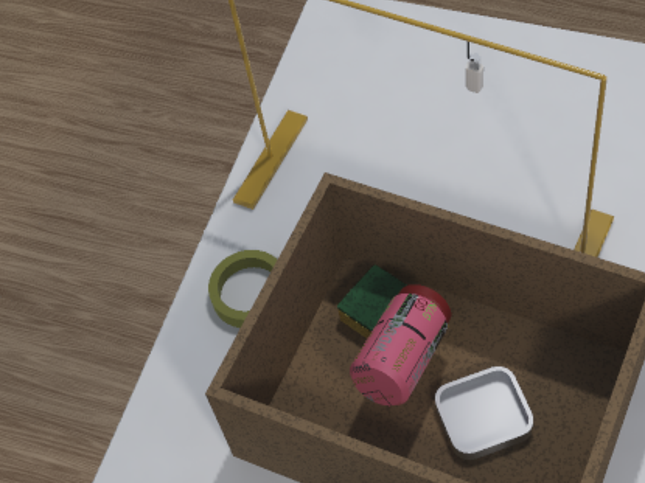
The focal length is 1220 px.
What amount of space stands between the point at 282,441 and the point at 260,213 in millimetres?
388

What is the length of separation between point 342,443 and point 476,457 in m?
0.216

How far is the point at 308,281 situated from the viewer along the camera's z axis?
144.1 centimetres

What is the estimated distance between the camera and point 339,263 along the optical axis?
153.2 centimetres

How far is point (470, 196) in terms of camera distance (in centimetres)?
157.4

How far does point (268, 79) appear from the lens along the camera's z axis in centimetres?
285.1

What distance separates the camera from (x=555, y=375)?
1425 mm

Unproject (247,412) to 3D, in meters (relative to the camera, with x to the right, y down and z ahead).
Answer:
(-0.077, 0.176, 1.269)

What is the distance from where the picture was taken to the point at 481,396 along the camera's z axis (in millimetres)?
1419

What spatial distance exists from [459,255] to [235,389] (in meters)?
0.303

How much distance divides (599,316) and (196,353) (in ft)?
1.590

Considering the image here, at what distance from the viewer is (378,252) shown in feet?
4.891

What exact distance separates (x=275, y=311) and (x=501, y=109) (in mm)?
478

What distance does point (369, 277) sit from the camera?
1483 millimetres

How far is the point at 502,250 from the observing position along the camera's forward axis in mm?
1360

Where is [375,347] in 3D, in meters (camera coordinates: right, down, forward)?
(0.058, 0.115, 1.333)

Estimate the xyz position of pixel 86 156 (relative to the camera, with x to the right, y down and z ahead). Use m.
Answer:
(-0.538, -0.195, 2.791)

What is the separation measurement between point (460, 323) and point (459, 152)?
257mm
